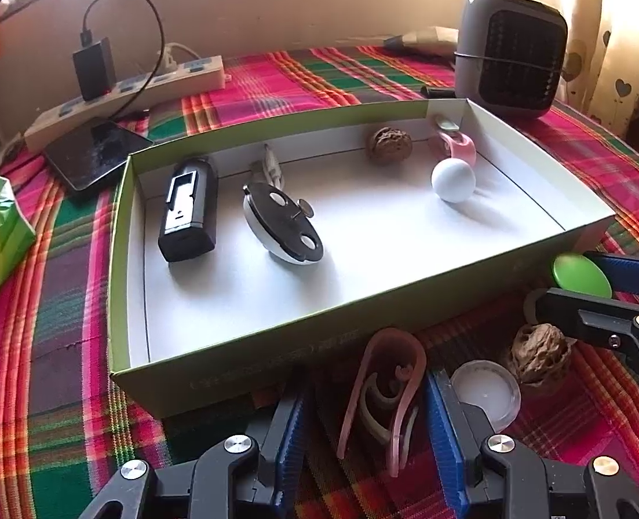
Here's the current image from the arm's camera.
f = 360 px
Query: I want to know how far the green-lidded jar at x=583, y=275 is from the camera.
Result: Its depth is about 12.2 cm.
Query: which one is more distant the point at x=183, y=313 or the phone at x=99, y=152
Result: The phone at x=99, y=152.
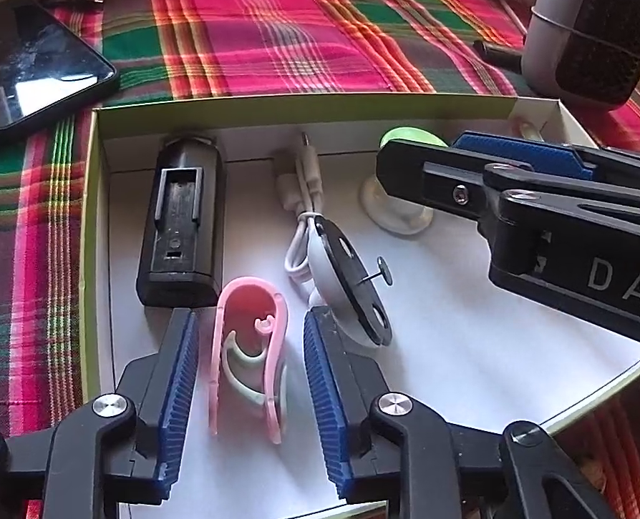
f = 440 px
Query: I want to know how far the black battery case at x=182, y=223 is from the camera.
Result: Its depth is about 13.8 cm.
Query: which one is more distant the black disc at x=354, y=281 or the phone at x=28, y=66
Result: The phone.
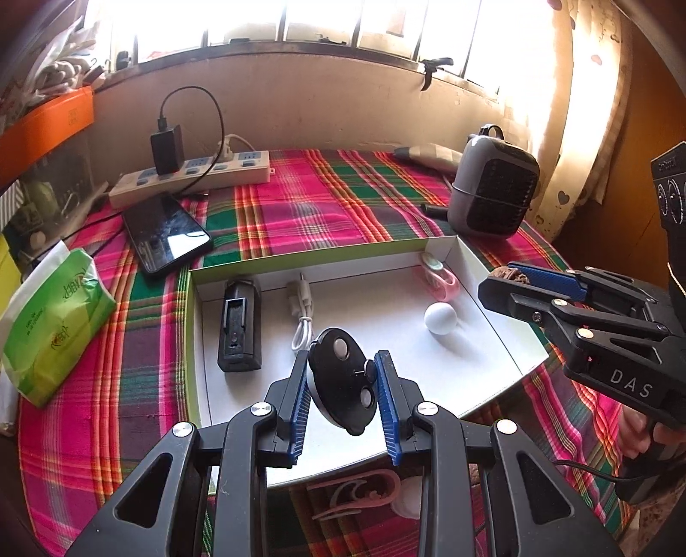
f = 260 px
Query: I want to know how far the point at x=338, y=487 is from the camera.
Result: Its depth is about 11.2 cm.
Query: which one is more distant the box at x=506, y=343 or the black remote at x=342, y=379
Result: The box.
